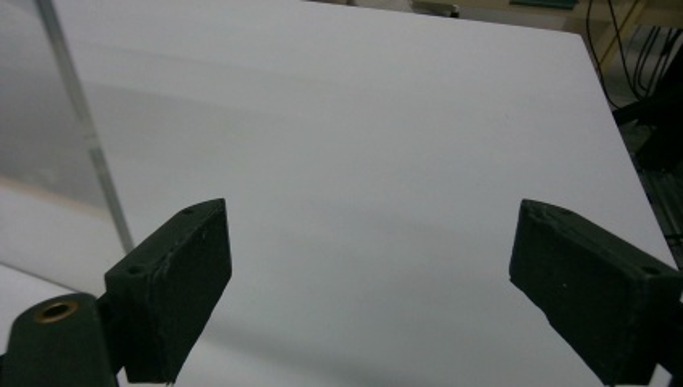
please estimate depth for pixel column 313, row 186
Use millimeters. 226 mm.
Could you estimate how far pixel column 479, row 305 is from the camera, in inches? 6.7 in.
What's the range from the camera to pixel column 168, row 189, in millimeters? 224 mm.
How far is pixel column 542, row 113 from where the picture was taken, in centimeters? 28.7 cm.
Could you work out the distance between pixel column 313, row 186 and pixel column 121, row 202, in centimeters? 11.9 cm.
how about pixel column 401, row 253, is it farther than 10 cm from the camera Yes.
